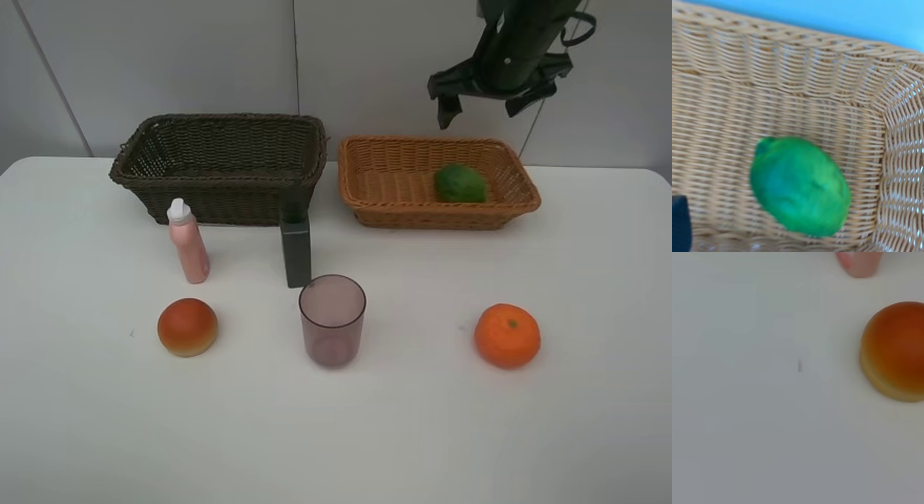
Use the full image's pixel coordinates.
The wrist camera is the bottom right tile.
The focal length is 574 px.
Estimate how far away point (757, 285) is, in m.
0.47
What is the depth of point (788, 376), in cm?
42.7
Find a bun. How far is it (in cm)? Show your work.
Pixel: (909, 351)
Endpoints: (910, 302), (910, 402)
Size in the image = 402 - 302 = 100 px
True size: about 6.9 cm
Depth = focal length * true size / size in the image = 574 * 6.9 / 100 = 39.6 cm
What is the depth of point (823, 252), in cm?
49.6
